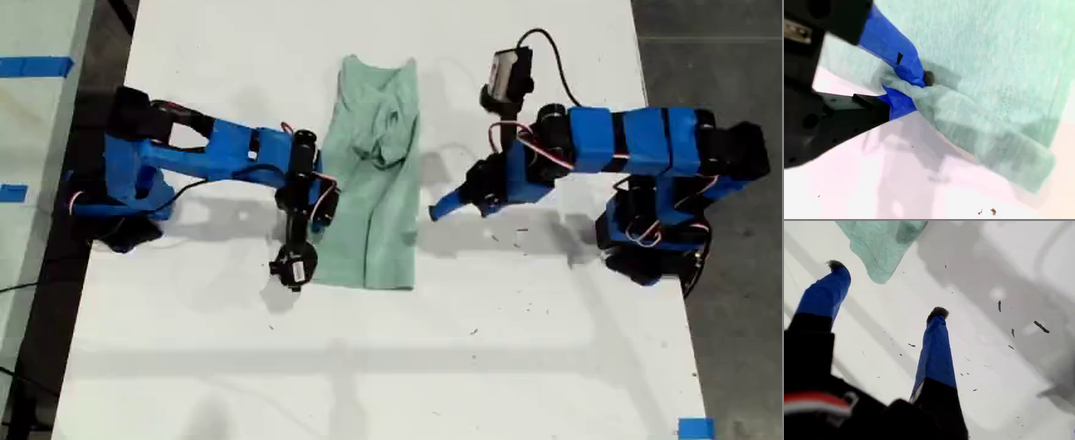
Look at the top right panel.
point [1032, 203]-point [805, 184] closer to camera: Point [1032, 203].
3D distance between point [805, 184] and point [1021, 194]: 8.9 inches.
sensor-to-point [1032, 202] distance: 2.6 inches.
point [1021, 194] camera range: 2.7 inches.
point [1032, 203] distance from point [805, 176]: 8.9 inches.
point [805, 176] distance from viewpoint: 7.9 inches.
